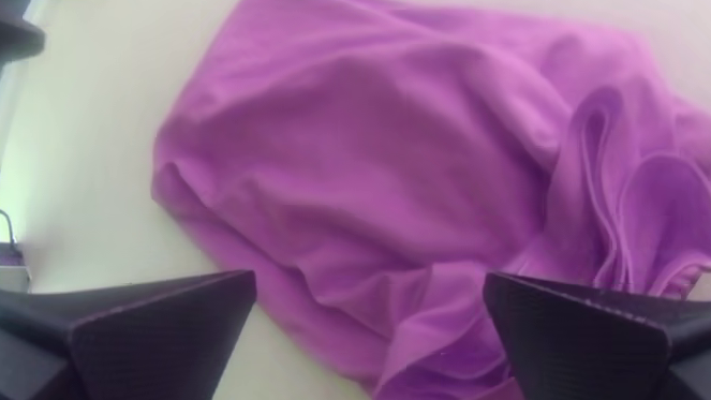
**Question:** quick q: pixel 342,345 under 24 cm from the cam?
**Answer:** yes

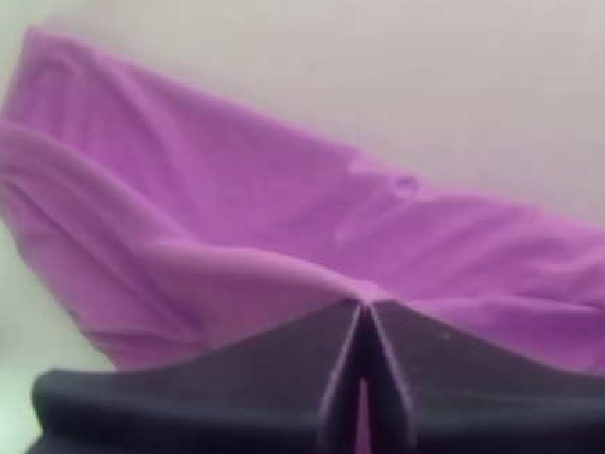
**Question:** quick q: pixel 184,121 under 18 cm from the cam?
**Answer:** no

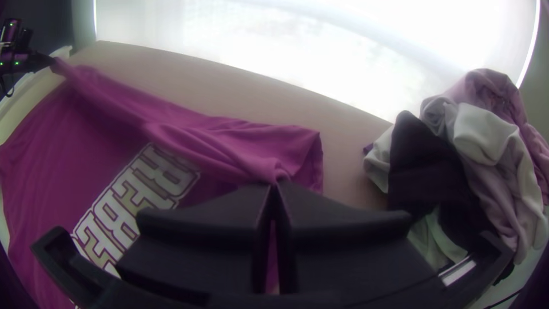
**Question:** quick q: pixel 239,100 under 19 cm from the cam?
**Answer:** no

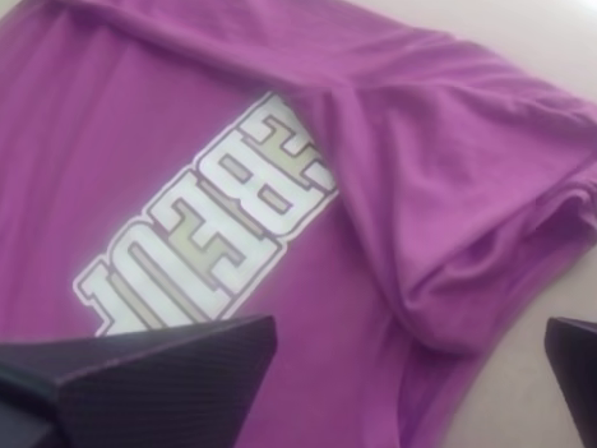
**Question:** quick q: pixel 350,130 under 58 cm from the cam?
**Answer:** yes

